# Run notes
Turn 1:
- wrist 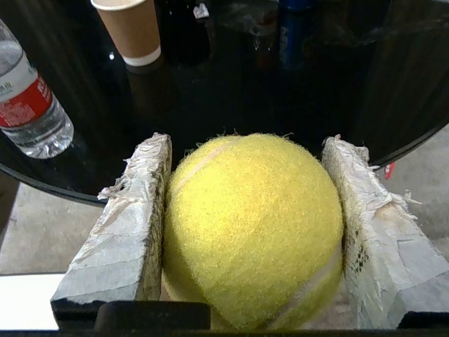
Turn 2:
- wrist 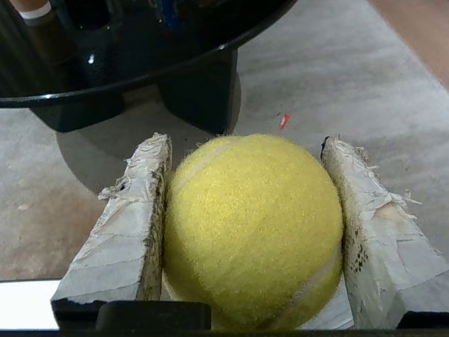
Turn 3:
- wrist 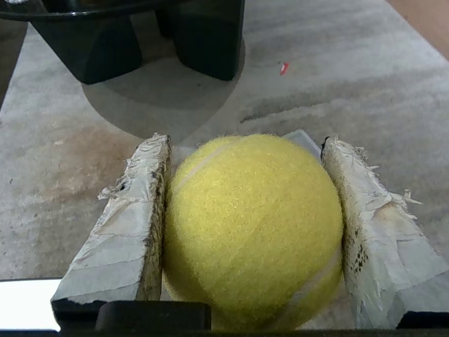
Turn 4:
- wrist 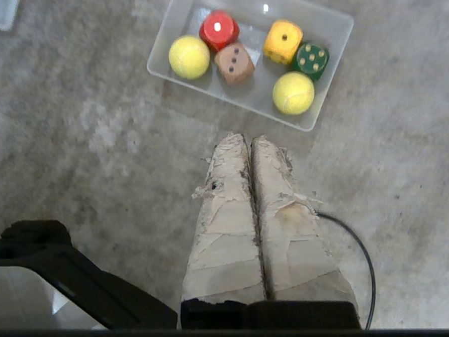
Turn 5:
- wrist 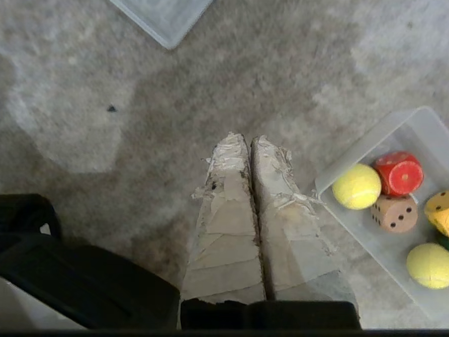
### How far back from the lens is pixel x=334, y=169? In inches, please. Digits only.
18.3

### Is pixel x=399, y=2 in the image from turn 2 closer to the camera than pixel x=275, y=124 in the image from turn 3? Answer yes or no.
no

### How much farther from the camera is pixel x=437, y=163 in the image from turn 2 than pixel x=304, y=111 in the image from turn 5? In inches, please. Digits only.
14.7

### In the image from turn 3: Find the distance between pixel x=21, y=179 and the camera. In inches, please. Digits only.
36.3

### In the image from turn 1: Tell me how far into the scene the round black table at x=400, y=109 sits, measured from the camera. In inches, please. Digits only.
14.9

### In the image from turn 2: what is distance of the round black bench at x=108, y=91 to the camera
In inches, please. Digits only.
17.8

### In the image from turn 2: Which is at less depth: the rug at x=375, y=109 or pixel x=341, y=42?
rug at x=375, y=109

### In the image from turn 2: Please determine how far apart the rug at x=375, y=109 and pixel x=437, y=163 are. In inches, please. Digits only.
9.2

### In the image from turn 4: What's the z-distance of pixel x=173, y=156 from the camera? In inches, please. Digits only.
21.8

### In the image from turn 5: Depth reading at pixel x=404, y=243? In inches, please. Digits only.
20.0

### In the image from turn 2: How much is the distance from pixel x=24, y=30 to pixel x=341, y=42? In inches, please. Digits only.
39.8

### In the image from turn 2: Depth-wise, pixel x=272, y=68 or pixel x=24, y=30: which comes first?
pixel x=24, y=30

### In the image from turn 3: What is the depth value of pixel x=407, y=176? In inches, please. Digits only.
32.1

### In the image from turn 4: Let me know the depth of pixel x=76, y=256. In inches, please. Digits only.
15.1

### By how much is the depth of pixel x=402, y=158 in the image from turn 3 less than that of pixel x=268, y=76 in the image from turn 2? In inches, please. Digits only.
9.6

